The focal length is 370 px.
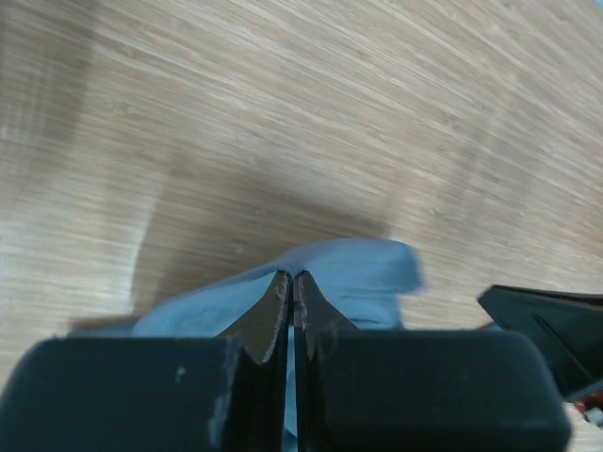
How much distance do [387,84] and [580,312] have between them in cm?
21.0

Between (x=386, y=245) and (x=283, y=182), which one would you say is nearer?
(x=283, y=182)

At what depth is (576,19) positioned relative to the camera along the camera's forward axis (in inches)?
13.98

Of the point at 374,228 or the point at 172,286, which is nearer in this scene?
the point at 172,286

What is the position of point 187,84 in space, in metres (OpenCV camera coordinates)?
(-0.075, -0.094, 0.240)

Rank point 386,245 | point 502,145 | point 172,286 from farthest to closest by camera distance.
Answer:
1. point 502,145
2. point 386,245
3. point 172,286

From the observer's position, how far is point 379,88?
0.294 meters

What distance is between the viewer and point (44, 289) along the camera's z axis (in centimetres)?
23.8

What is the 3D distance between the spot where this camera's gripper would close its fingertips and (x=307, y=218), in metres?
0.152

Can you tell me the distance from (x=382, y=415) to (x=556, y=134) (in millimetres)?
457

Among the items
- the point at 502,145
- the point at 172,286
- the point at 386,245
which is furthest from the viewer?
the point at 502,145

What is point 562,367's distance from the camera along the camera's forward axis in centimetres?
23.8

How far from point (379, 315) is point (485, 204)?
16.0 cm

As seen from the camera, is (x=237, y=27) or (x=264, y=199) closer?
(x=237, y=27)

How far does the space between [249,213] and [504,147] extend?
26.3 centimetres

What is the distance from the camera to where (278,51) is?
0.842 ft

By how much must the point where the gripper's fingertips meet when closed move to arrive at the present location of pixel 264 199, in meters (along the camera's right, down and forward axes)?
(-0.025, -0.040, 0.131)

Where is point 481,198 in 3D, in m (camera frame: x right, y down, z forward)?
(0.179, -0.030, 0.368)

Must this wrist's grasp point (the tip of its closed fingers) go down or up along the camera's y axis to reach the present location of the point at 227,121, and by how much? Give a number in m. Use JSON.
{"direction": "up", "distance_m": 0.092}

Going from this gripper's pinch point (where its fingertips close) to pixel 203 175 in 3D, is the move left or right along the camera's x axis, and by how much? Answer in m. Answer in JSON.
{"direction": "left", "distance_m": 0.066}

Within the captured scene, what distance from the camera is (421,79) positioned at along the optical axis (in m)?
0.306

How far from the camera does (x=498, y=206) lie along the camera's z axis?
0.381 m

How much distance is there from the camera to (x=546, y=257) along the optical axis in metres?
0.434

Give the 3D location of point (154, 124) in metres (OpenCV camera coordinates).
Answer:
(-0.096, -0.067, 0.239)

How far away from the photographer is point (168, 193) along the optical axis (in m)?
0.253

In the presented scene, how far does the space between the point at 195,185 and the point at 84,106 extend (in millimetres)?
81

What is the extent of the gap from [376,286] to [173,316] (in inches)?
6.58
